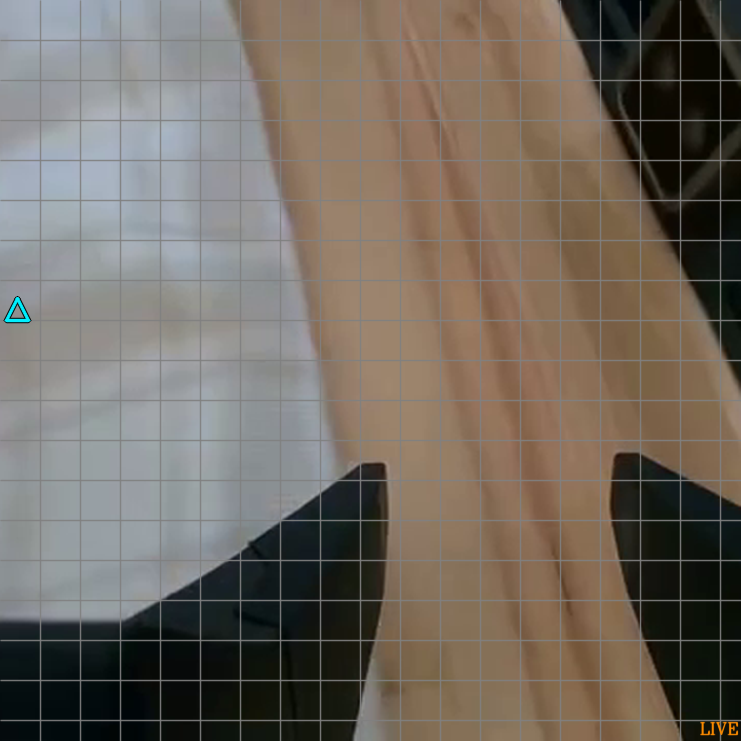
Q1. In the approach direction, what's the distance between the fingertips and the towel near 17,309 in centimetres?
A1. 7.0 centimetres

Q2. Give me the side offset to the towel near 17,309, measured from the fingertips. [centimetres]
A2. 11.9 centimetres left

